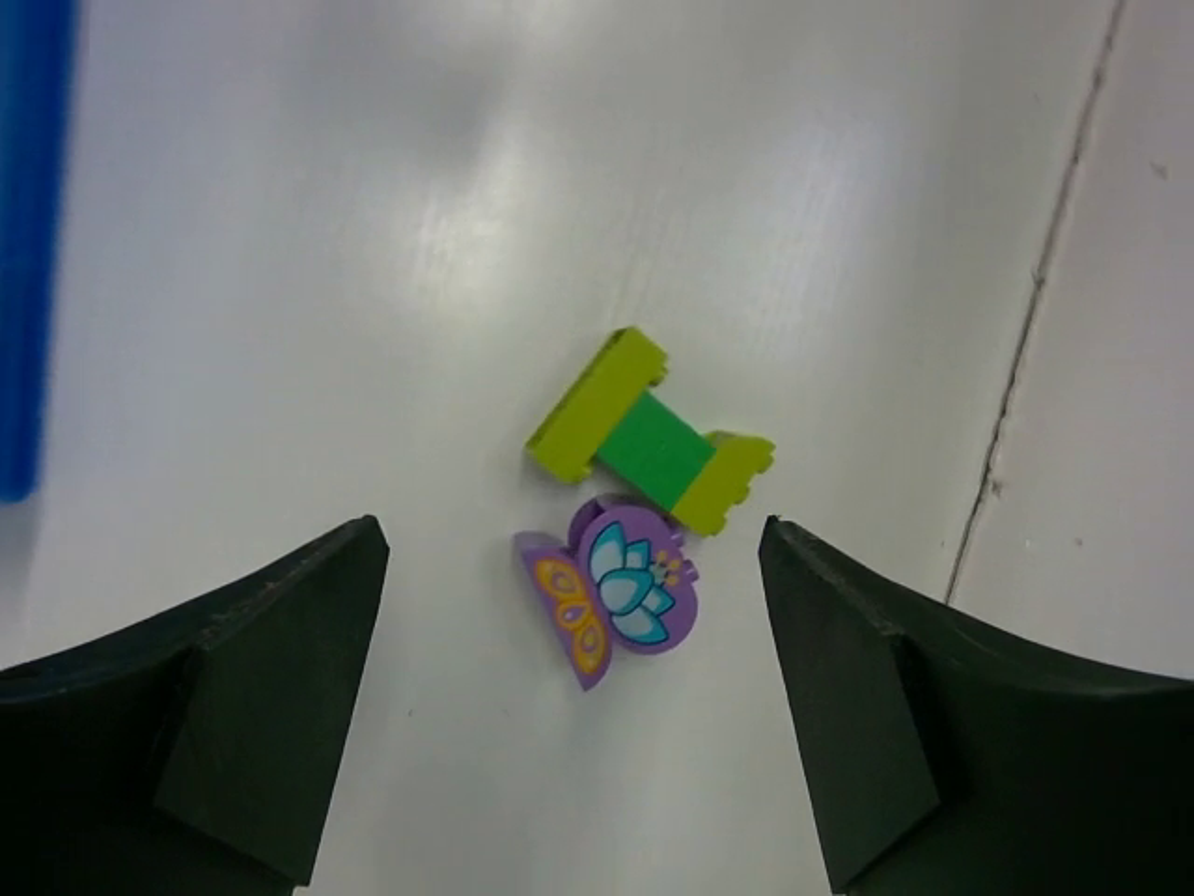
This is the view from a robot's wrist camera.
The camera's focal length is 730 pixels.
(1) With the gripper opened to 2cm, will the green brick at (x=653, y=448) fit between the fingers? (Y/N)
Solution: N
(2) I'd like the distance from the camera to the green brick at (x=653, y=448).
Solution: From the lens, the green brick at (x=653, y=448) is about 28.5cm away.
